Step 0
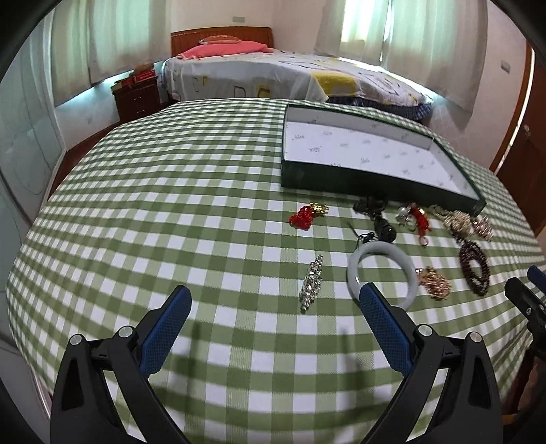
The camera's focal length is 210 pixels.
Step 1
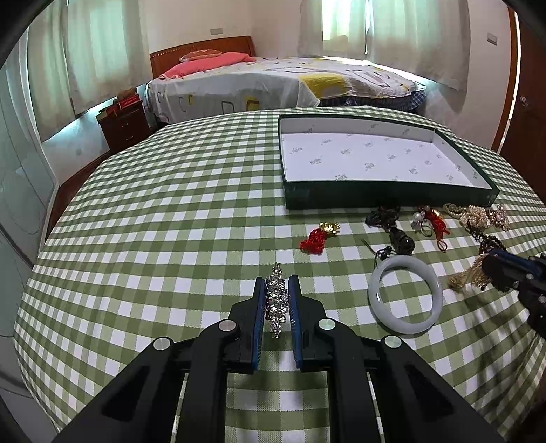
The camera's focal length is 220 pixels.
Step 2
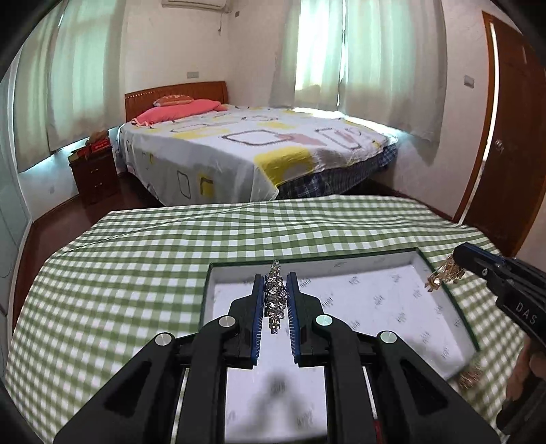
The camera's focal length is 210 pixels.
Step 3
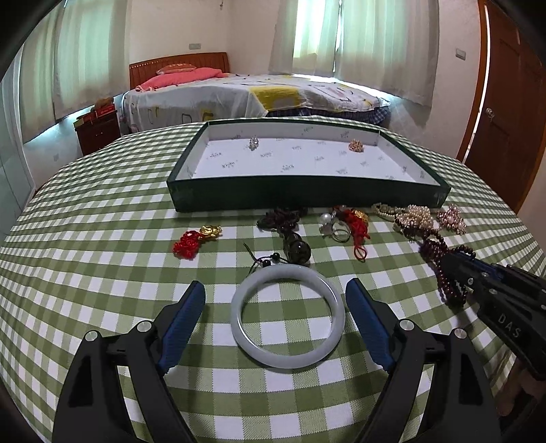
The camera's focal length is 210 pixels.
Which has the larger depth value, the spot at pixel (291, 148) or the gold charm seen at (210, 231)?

spot at pixel (291, 148)

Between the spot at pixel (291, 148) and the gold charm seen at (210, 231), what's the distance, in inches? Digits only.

8.2

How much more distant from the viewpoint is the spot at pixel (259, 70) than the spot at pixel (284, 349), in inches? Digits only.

72.9

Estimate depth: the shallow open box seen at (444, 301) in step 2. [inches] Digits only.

8.8

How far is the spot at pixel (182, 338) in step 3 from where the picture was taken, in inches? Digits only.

3.0

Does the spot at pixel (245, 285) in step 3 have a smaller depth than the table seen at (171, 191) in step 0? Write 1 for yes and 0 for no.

1

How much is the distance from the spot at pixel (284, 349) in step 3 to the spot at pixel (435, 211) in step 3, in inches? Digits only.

10.0

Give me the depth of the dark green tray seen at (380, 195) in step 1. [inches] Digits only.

8.0

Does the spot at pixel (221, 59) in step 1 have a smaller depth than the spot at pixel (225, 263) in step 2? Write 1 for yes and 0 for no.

0

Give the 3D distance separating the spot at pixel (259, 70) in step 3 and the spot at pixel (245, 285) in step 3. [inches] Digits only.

104.6

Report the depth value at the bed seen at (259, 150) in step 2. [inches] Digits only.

22.1

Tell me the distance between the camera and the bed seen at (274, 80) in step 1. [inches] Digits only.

23.3

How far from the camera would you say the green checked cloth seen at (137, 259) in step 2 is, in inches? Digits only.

11.7

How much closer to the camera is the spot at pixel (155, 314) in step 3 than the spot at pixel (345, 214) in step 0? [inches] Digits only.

3.9

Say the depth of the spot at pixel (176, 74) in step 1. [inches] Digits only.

59.2

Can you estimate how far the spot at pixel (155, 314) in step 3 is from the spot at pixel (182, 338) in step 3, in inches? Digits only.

2.1

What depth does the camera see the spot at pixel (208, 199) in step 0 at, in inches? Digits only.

8.4

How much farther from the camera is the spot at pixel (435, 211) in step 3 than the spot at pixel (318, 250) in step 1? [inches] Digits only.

1.6

